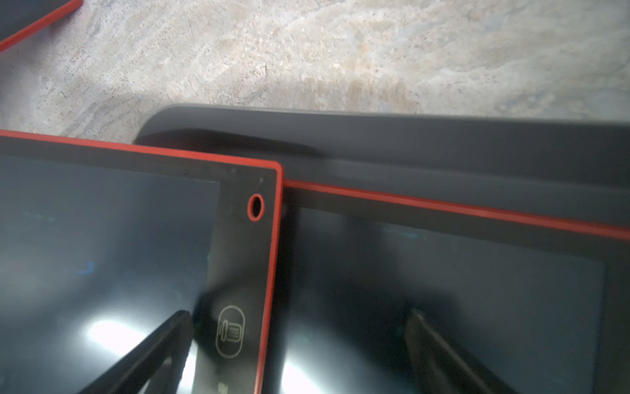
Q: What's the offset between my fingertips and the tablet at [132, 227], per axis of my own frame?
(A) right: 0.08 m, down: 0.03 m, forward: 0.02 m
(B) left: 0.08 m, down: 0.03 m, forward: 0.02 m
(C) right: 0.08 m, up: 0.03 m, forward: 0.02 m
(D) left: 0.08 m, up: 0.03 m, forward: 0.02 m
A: (D) left: 0.08 m, up: 0.03 m, forward: 0.02 m
